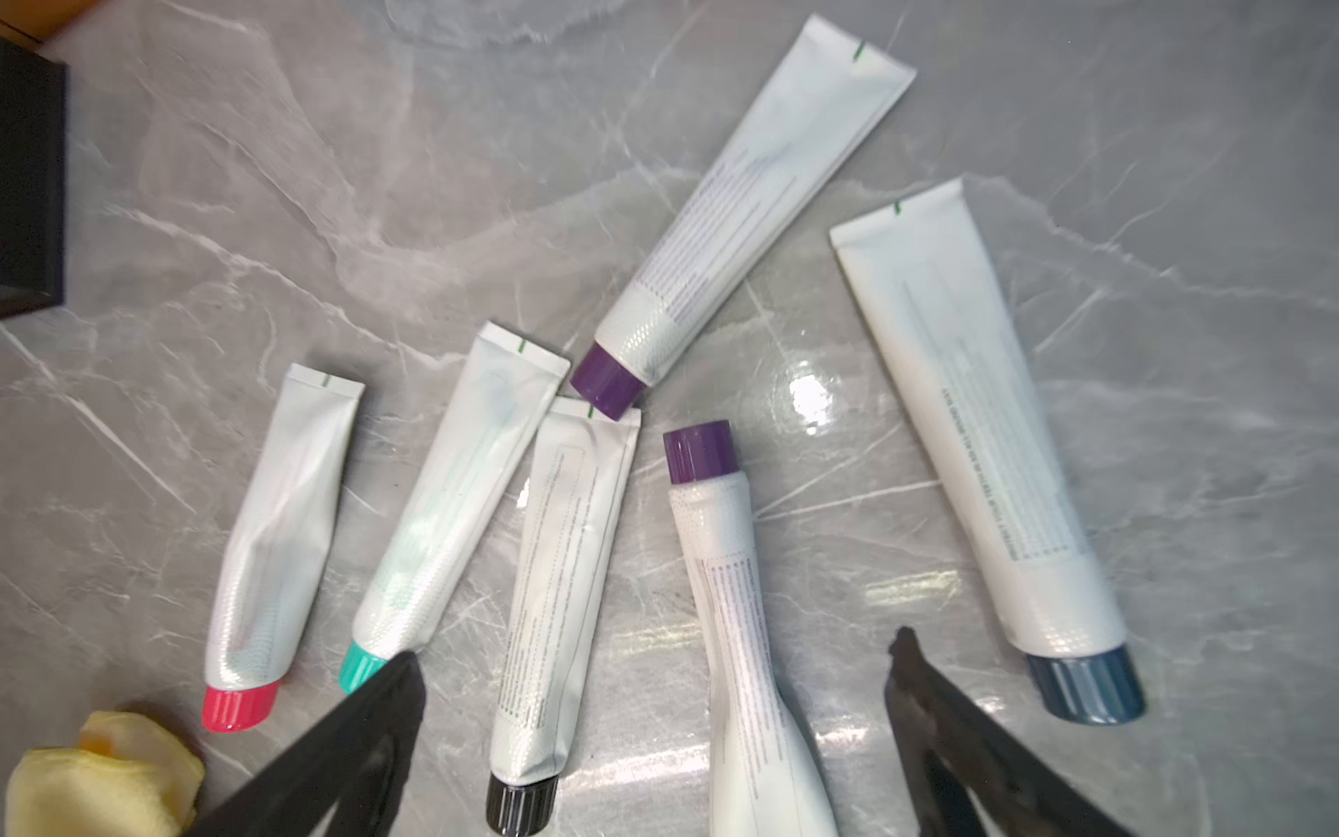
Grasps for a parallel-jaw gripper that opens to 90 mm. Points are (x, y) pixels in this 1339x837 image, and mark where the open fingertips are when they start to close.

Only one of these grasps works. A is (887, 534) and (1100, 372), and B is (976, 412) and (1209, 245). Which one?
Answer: A

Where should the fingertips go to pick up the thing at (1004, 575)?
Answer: [[891, 460], [1067, 398]]

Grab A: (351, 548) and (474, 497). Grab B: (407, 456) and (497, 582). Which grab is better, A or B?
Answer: B

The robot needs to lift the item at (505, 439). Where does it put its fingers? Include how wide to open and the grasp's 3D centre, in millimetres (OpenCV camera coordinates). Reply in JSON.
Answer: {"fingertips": [[406, 492], [499, 544]], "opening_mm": 55, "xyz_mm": [-96, 47, 220]}

